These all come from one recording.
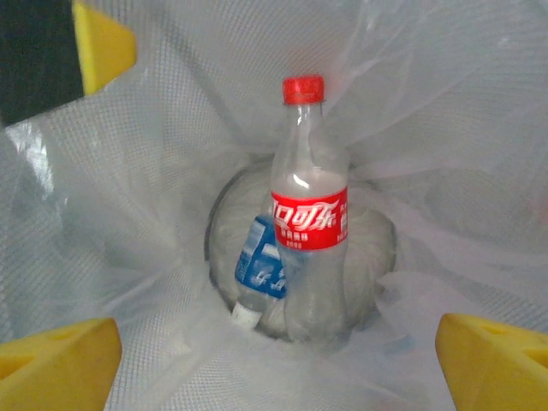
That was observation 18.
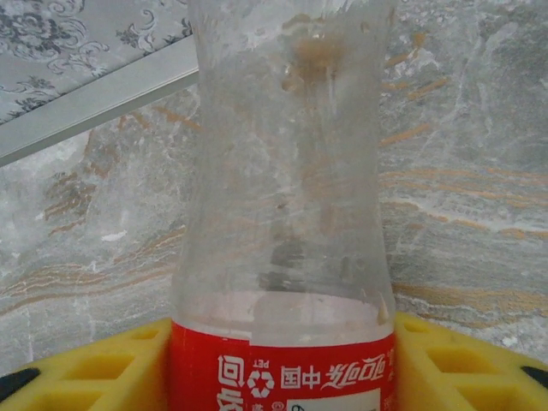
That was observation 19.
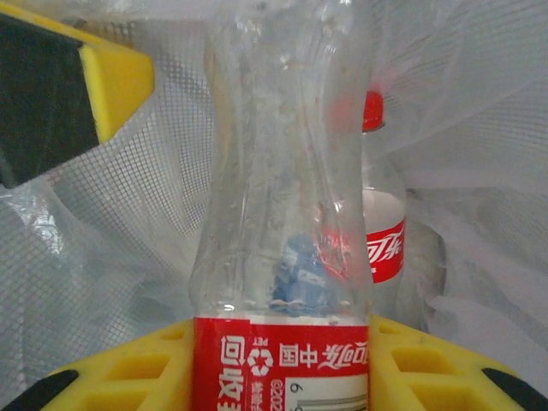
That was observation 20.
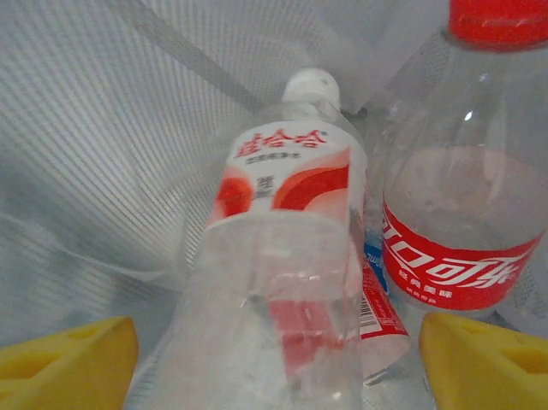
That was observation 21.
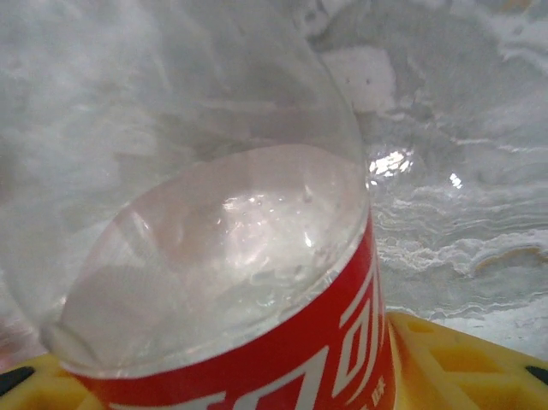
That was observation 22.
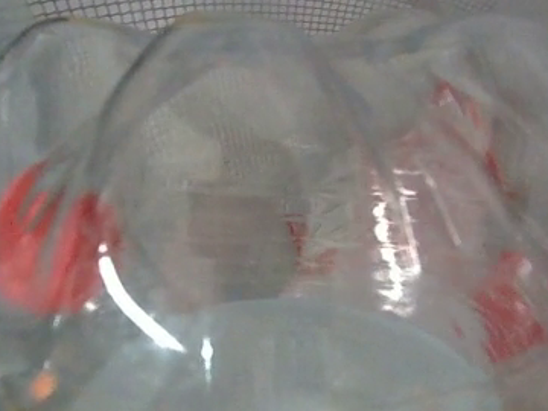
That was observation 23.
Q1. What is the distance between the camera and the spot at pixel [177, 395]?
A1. In camera coordinates, the spot at pixel [177, 395] has a depth of 5.6 centimeters.

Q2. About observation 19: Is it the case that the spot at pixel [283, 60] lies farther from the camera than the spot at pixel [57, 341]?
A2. Nope.

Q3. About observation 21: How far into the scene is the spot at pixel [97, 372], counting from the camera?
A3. Seen from the camera, the spot at pixel [97, 372] lies at a depth of 7.5 centimeters.

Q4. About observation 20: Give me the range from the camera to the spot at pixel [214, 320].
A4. From where the picture was taken, the spot at pixel [214, 320] is about 6.6 centimeters away.

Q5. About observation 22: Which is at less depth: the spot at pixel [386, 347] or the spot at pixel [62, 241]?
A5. For the spot at pixel [386, 347] versus the spot at pixel [62, 241], closer to the camera is the spot at pixel [386, 347].

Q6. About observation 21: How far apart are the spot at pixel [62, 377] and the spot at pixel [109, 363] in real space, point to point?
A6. The real-world distance between the spot at pixel [62, 377] and the spot at pixel [109, 363] is approximately 1.8 centimeters.

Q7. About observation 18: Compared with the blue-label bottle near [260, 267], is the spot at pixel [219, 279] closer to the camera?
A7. Nope.

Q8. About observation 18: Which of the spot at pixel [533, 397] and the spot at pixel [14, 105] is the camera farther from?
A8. Of the two, the spot at pixel [533, 397] and the spot at pixel [14, 105], the farther is the spot at pixel [14, 105].

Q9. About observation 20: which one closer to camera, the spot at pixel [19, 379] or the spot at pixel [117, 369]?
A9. Of the spot at pixel [19, 379] and the spot at pixel [117, 369], nearest the camera position is the spot at pixel [117, 369].

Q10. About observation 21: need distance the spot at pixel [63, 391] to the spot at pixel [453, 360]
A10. In the real scene, the spot at pixel [63, 391] and the spot at pixel [453, 360] are separated by 8.4 centimeters, point to point.

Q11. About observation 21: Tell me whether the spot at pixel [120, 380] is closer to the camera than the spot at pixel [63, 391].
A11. Nope.

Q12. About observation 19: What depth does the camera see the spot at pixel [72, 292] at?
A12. The spot at pixel [72, 292] sits 15.7 centimeters from the camera.

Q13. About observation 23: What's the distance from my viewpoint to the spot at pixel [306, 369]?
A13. The distance from the camera to the spot at pixel [306, 369] comes out to 5.7 centimeters.

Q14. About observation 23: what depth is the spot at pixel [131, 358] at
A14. Looking through the camera, the spot at pixel [131, 358] is about 6.0 centimeters away.

